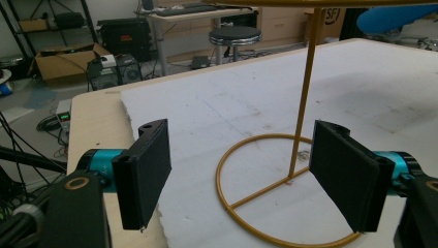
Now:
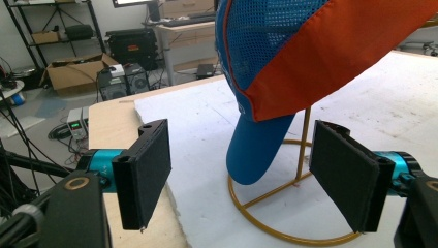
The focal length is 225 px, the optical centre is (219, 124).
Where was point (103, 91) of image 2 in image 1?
[94, 82]
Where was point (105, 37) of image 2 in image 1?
[97, 26]
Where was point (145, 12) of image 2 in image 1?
[137, 1]
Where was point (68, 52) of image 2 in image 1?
[58, 41]
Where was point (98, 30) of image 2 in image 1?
[89, 18]
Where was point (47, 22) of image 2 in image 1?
[35, 9]
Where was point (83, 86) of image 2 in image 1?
[73, 76]
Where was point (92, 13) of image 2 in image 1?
[83, 1]
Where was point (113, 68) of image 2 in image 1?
[104, 58]
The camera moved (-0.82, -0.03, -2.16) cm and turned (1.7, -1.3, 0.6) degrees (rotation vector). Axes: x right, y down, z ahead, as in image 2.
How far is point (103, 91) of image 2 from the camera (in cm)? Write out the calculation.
Same point in image 1: (94, 82)
Lens distortion: small
Corrected for the turn = (94, 82) rotated by (-1.7, 1.3, -0.6) degrees = (101, 91)
Parallax in x = 101 - 103 = -2 px, too small to triangulate
Depth: about 146.2 cm
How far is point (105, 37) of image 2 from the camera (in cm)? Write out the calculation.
Same point in image 1: (97, 26)
Lens distortion: small
Corrected for the turn = (97, 26) rotated by (-1.7, 1.3, -0.6) degrees = (104, 36)
Parallax in x = 104 - 105 = -1 px, too small to triangulate
Depth: about 279.7 cm
